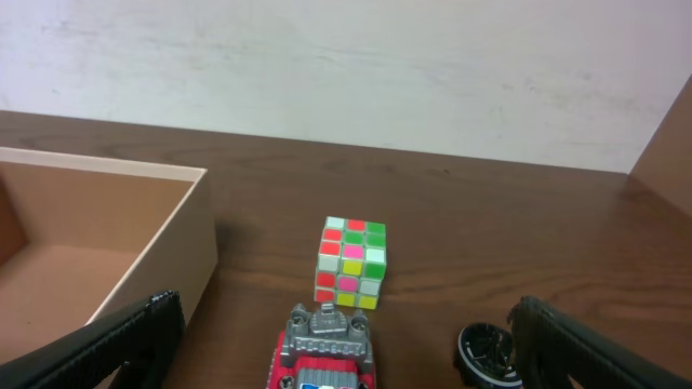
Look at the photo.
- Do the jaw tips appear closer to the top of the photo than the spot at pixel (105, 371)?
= Yes
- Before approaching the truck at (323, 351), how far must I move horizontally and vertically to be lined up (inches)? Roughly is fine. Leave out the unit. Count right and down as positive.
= (0, 4)
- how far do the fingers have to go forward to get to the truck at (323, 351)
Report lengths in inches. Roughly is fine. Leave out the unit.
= 3
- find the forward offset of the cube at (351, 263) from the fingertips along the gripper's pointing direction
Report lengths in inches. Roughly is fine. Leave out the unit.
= 6
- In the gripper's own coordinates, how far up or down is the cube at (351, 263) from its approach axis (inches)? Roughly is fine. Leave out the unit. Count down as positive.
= 4
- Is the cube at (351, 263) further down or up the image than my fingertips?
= Up
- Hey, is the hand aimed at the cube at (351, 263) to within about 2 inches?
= No
